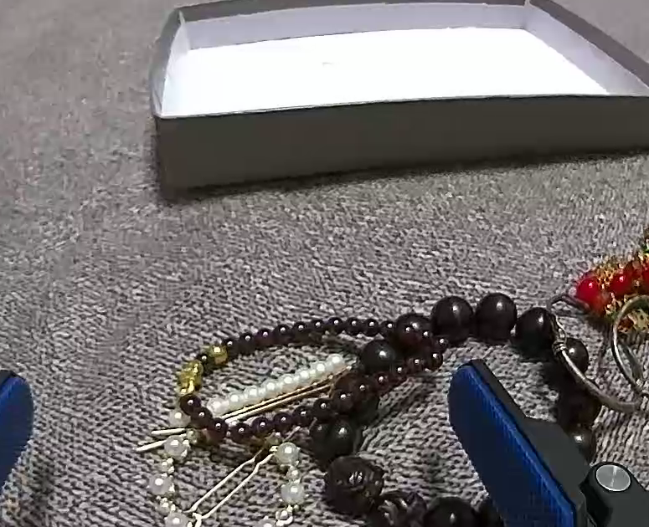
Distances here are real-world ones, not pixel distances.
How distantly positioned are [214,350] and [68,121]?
20.0cm

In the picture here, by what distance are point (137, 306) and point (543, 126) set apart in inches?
7.88

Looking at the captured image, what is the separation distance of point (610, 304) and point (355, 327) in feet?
0.305

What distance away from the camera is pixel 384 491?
12.6cm

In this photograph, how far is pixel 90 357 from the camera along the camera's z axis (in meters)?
0.153

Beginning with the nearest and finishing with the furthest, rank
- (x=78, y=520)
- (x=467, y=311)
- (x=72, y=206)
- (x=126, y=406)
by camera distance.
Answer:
1. (x=78, y=520)
2. (x=126, y=406)
3. (x=467, y=311)
4. (x=72, y=206)

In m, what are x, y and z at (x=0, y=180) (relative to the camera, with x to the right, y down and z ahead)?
(-0.167, -0.042, 0.227)

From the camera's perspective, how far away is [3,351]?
0.150 metres

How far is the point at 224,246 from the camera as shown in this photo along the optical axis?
7.67 inches

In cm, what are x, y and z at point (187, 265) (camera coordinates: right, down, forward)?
(-5.1, 0.1, 18.7)

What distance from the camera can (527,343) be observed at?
155 millimetres

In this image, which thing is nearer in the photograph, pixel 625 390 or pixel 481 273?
pixel 625 390

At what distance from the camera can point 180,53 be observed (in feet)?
1.034

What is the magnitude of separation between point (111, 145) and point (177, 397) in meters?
0.166

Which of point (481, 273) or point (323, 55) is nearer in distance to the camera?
point (481, 273)

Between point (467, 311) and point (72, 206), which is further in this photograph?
point (72, 206)

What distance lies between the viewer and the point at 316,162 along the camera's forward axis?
223mm

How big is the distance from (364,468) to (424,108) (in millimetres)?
151

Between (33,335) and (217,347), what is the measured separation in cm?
6.7

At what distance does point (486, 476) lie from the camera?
10.0 cm

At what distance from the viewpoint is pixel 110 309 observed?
0.170 m

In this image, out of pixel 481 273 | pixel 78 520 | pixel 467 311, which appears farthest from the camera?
pixel 481 273

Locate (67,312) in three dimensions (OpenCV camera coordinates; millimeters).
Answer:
(-91, 19, 167)
